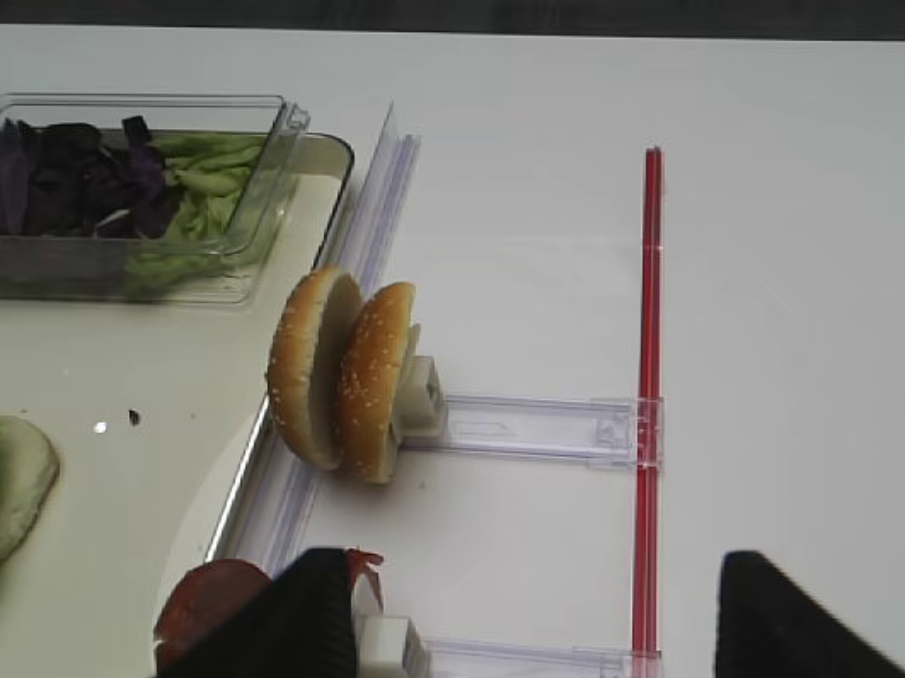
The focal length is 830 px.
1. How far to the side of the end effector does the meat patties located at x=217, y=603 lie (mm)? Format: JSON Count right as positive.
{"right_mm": -117}
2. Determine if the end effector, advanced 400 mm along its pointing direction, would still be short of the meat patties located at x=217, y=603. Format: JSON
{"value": false}
